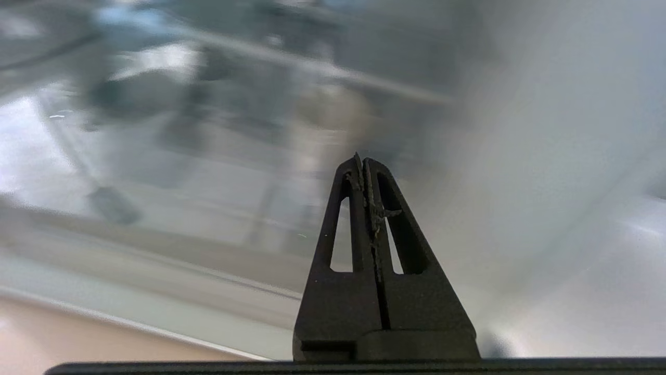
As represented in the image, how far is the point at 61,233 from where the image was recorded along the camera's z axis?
0.960 ft

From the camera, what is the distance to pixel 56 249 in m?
0.294

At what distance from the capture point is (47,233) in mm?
292

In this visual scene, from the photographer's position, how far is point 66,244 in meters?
0.294

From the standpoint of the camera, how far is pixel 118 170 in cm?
28.6
